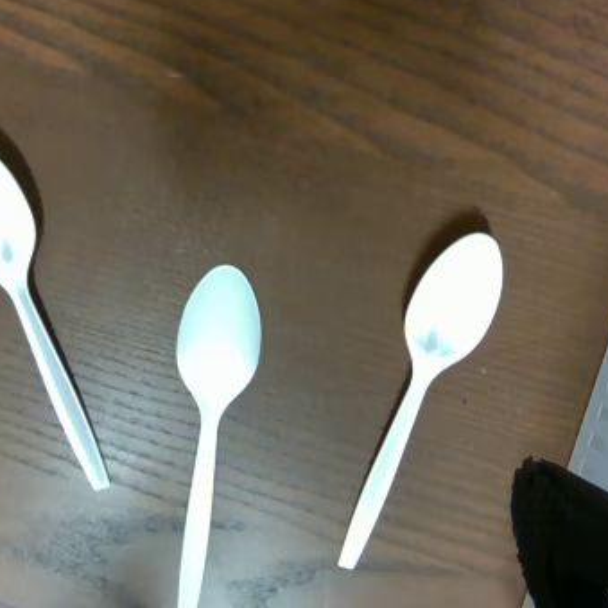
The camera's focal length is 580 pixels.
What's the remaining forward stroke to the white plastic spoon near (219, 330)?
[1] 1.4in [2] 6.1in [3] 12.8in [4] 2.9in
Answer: [2]
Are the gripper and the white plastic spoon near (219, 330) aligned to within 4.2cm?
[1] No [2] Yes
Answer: [1]
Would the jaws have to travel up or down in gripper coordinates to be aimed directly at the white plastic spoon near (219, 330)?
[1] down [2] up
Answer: [1]
